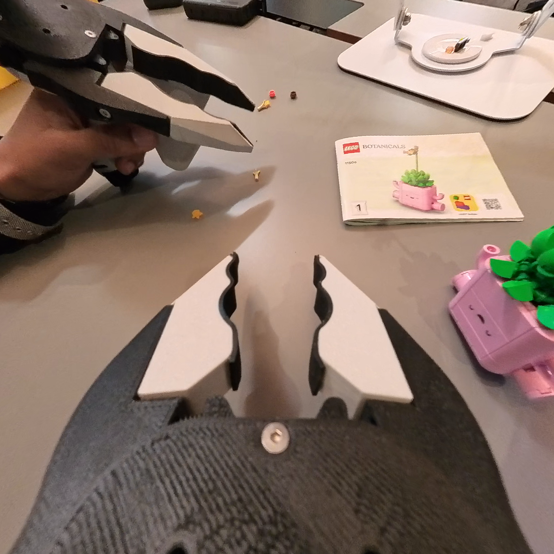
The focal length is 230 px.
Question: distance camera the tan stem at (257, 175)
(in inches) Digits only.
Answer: 9.0

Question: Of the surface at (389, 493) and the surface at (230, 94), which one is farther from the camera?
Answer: surface at (230, 94)

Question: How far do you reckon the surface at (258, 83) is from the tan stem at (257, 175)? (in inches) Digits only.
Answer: 6.7

